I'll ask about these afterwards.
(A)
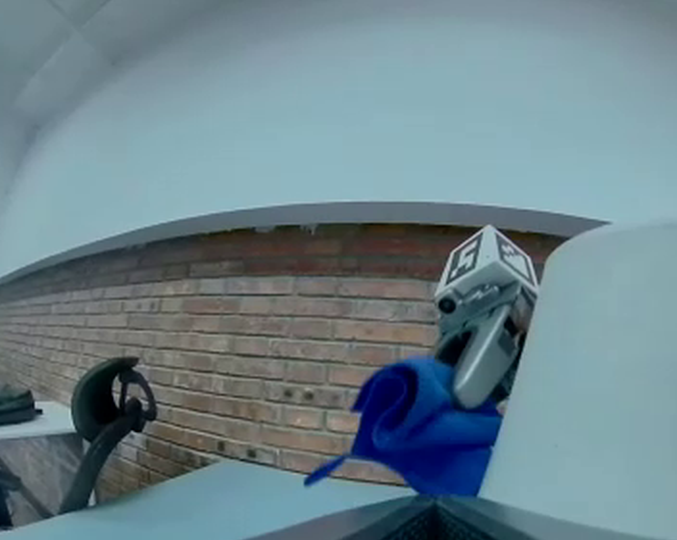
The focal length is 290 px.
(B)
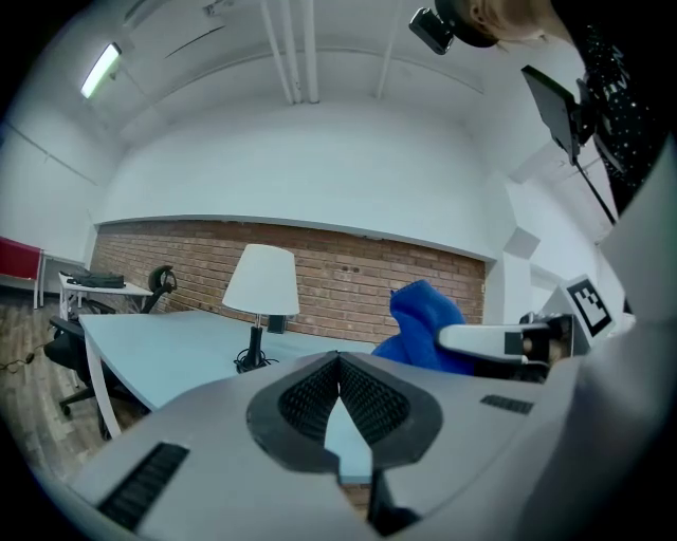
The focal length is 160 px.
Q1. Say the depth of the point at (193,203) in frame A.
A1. 92.6 centimeters

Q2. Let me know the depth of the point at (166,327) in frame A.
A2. 99.0 centimeters

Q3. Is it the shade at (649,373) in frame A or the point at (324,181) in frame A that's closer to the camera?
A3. the shade at (649,373) in frame A

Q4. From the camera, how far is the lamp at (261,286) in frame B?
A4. 36.3 centimeters

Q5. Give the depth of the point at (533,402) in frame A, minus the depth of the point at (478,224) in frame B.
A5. -84.7 centimeters

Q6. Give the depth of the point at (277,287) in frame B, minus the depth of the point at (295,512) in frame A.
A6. -6.8 centimeters

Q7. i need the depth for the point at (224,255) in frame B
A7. 100.9 centimeters

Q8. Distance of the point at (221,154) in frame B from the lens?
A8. 100.4 centimeters

